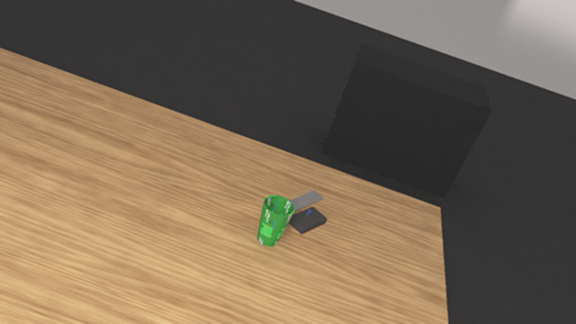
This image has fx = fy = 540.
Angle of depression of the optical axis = 31 degrees
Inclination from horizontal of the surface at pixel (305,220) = 0 degrees
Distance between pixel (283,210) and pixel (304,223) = 0.065 m
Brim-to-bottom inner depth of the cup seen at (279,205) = 0.061 m
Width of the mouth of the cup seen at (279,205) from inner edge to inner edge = 0.045 m
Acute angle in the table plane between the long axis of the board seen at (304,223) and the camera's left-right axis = 45 degrees
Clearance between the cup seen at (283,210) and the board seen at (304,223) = 0.041 m
